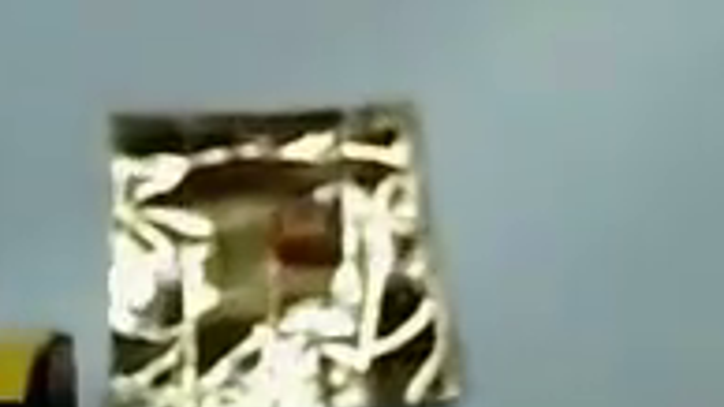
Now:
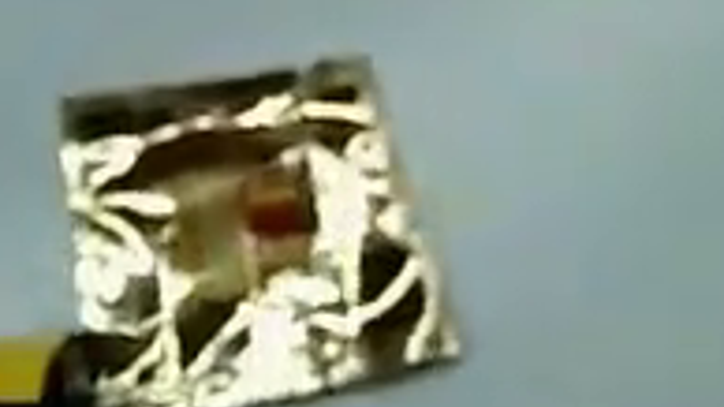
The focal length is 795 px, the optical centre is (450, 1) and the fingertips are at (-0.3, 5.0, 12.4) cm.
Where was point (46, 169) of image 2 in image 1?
[94, 179]
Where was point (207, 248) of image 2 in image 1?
[235, 269]
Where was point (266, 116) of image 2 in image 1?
[307, 152]
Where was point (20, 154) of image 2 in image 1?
[57, 181]
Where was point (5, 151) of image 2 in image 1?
[43, 178]
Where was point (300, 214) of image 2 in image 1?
[327, 248]
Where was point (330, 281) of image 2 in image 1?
[347, 315]
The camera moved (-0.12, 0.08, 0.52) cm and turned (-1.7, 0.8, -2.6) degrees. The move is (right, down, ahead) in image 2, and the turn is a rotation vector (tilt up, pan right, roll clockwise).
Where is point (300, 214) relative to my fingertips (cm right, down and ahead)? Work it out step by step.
Same point in image 1: (327, 248)
Lens distortion: small
Without the rotation = (327, 248) rotated by (1.7, -0.8, 2.6) degrees = (306, 217)
Shift in x = 306 - 300 = 6 px, too small to triangulate
Depth by eye ≈ 13.6 cm
Right of the camera ≈ -2.7 cm
Down from the camera ≈ 3.8 cm
From the fingertips = (right, down, depth) - fingertips = (-2.7, 3.8, 13.6) - (-0.3, 5.0, 12.4) = (-2.4, -1.2, 1.2) cm
Between the fingers? maybe
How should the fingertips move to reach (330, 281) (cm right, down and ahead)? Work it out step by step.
Same point in image 1: (347, 315)
Lens distortion: too large to triangulate
Depth by eye ≈ 13.0 cm
Right of the camera ≈ -2.1 cm
Down from the camera ≈ 4.8 cm
From the fingertips = (right, down, depth) - fingertips = (-2.1, 4.8, 13.0) - (-0.3, 5.0, 12.4) = (-1.8, -0.2, 0.6) cm
Between the fingers? maybe
